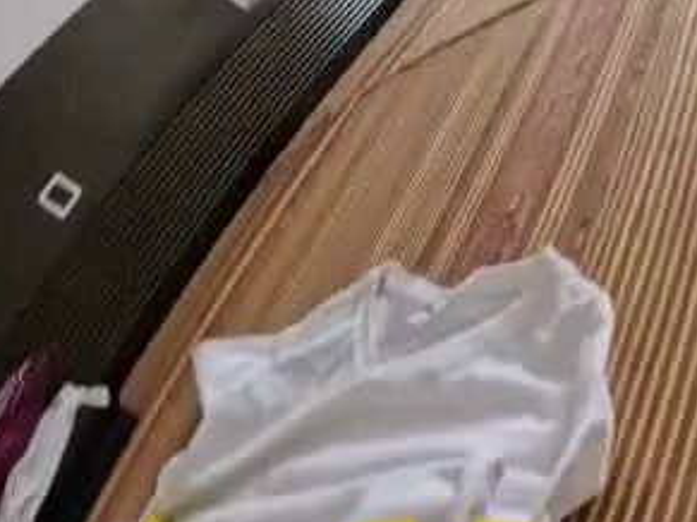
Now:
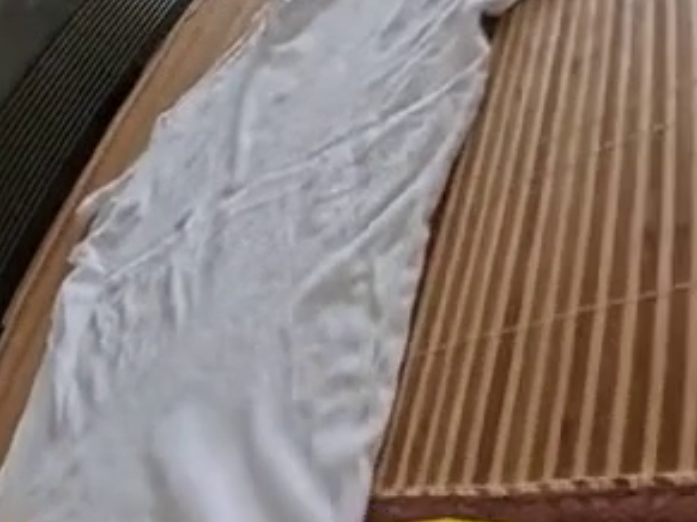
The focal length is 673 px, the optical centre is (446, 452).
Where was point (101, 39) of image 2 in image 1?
[263, 77]
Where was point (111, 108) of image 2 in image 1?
[266, 158]
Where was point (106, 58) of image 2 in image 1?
[266, 101]
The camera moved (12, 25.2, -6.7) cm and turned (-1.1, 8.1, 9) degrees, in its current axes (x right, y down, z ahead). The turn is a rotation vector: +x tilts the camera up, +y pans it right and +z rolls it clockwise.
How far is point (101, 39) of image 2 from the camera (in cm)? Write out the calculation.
Match in image 1: (263, 77)
Lens distortion: too large to triangulate
Estimated depth: about 157.5 cm
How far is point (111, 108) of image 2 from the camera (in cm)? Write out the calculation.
Match in image 1: (266, 158)
Lens distortion: too large to triangulate
Estimated depth: about 160.0 cm
